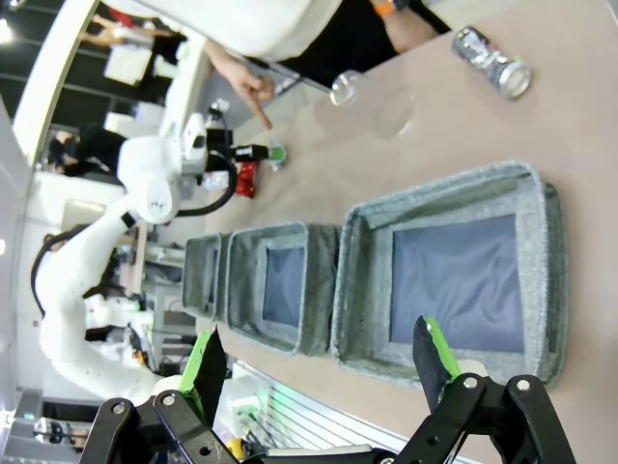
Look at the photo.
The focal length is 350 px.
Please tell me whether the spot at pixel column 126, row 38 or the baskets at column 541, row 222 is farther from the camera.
spot at pixel column 126, row 38

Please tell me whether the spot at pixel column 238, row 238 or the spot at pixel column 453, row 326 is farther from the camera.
spot at pixel column 238, row 238

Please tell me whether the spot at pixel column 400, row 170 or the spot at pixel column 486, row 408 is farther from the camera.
spot at pixel column 400, row 170

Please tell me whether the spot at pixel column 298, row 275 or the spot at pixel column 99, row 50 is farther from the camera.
spot at pixel column 99, row 50

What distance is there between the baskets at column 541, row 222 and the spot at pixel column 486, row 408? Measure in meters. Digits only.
0.235

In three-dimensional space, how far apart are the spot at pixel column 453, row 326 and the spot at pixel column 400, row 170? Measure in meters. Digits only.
0.243

